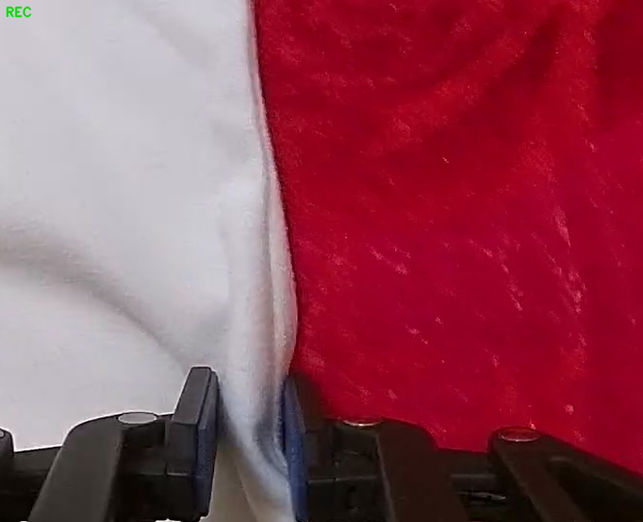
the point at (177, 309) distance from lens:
15.0 centimeters
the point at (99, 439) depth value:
9.0 centimeters
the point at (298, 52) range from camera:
19.1 centimeters
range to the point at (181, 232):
16.2 centimeters
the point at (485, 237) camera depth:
16.9 centimeters
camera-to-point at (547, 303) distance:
16.2 centimeters
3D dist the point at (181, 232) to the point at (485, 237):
7.2 centimeters
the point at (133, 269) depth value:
15.7 centimeters
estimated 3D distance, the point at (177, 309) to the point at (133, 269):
1.6 centimeters
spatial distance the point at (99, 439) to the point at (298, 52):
13.2 centimeters
